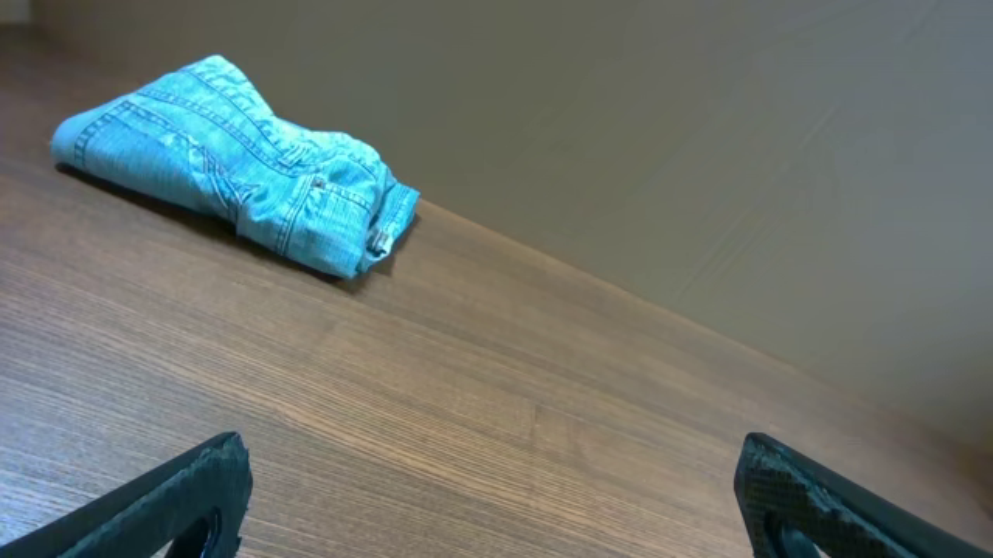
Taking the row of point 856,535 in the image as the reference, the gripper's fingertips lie above it.
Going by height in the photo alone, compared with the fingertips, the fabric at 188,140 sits higher.
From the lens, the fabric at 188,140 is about 38 centimeters away.
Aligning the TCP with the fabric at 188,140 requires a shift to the left.
